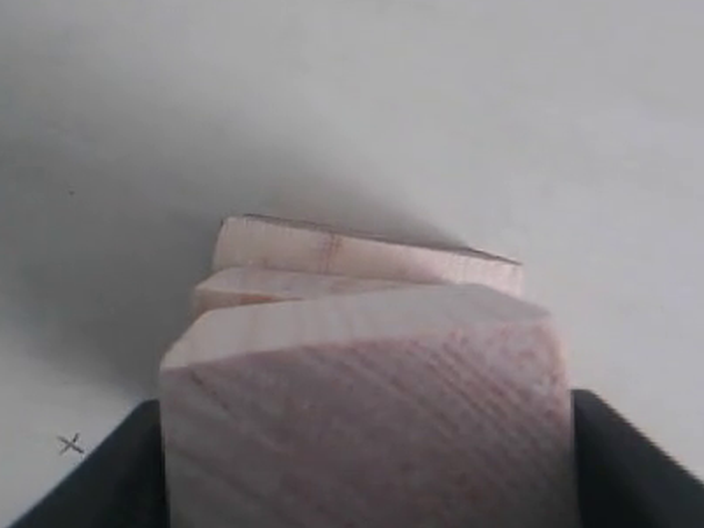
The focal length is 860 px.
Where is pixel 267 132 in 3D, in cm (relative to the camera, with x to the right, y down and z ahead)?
(-2.9, -4.5, 29.2)

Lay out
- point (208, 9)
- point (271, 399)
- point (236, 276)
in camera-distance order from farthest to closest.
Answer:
1. point (208, 9)
2. point (236, 276)
3. point (271, 399)

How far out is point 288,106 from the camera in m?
0.291

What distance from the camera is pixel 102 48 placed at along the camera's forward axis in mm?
289

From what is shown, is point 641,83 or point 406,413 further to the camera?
point 641,83

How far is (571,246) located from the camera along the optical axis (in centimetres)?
29.5

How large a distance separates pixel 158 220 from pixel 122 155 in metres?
0.025

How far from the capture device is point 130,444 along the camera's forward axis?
103 mm

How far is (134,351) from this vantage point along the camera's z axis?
0.296m

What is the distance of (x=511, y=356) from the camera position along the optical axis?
0.100 metres

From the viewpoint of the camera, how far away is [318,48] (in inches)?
11.41

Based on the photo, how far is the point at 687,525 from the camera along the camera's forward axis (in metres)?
0.081

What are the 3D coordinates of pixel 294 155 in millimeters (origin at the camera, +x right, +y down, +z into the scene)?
(-20, -37, 292)

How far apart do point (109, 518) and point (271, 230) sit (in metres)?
0.131

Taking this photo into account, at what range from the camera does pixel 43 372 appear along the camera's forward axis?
0.296 meters

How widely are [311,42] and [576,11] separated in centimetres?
9.0

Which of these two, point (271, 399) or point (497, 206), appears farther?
point (497, 206)

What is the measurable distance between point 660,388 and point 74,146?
0.215m

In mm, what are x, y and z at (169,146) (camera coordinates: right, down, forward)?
(-62, -40, 291)

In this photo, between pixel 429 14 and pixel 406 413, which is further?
pixel 429 14

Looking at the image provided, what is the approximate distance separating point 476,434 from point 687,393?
0.737 feet

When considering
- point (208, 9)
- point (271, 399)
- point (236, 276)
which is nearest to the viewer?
point (271, 399)

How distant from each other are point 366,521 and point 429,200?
203 millimetres
